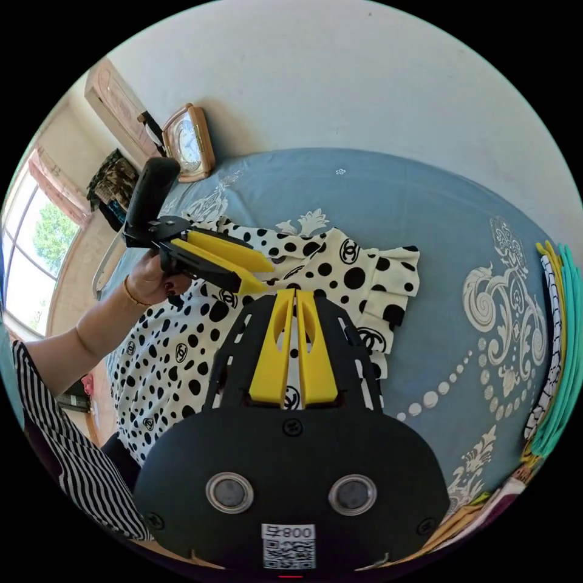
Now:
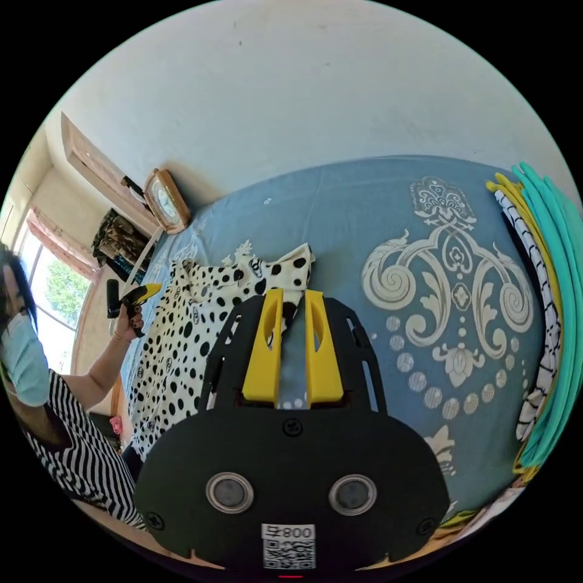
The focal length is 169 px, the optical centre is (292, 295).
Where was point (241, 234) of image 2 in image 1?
[305, 199]
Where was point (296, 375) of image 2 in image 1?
[402, 387]
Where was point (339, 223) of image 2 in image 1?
[438, 231]
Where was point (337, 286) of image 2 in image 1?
[439, 298]
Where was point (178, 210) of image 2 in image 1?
[203, 155]
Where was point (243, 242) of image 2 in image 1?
[311, 210]
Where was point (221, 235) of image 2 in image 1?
[271, 194]
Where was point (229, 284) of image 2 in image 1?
[296, 257]
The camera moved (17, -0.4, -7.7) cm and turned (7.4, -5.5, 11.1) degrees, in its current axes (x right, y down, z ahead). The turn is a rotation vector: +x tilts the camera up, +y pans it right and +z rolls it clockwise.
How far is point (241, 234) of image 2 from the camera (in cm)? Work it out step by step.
Same point in image 1: (305, 199)
Lens distortion: too large to triangulate
Estimated depth ≈ 44.6 cm
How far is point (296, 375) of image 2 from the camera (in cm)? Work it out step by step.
Same point in image 1: (402, 387)
Lens distortion: too large to triangulate
Estimated depth ≈ 21.7 cm
